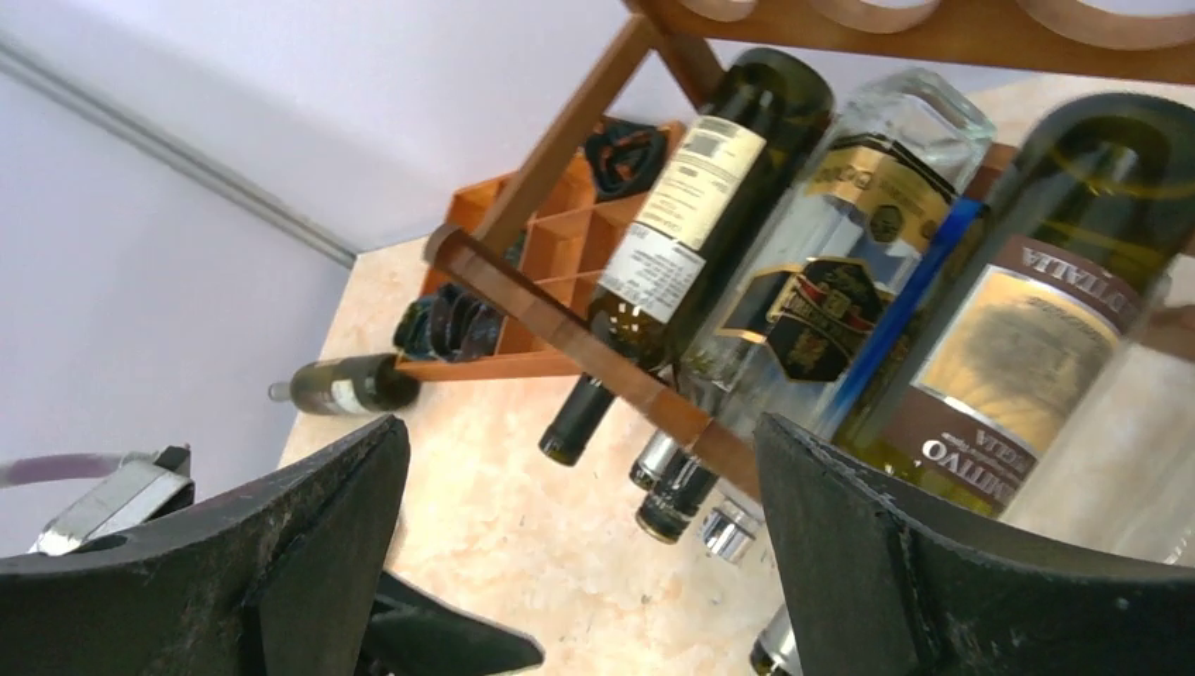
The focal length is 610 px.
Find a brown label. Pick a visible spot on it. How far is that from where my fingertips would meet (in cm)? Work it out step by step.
Where the fingertips would meet: pixel (581, 426), depth ≈ 14.9 cm
Brown label: pixel (1047, 310), depth ≈ 23.4 cm
Ahead = object depth − fingertip depth = 23.4 − 14.9 = 8.5 cm
Right of the fingertips ≈ 17.9 cm
Down from the fingertips ≈ -3.3 cm
Total distance = √(ahead² + right² + down²) = √(8.5² + 17.9² + (-3.3)²) = 20.1 cm
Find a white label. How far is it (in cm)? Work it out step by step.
Location: (653, 268)
Opposite edges: (617, 249), (685, 292)
Apparent size = √((685 − 617)² + (292 − 249)²) = 80 px
True size ≈ 5.2 cm
Distance = focal length × true size ÷ apparent size = 610 × 5.2 ÷ 80 = 39.6 cm
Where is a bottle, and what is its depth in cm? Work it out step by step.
Location: (354, 386)
Opposite edges: (340, 359), (346, 414)
Apparent size = √((346 − 340)² + (414 − 359)²) = 55 px
True size ≈ 6.8 cm
Distance = focal length × true size ÷ apparent size = 610 × 6.8 ÷ 55 = 75.4 cm
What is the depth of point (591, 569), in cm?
52.3
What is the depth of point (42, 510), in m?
0.713
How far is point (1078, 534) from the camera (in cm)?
34.9
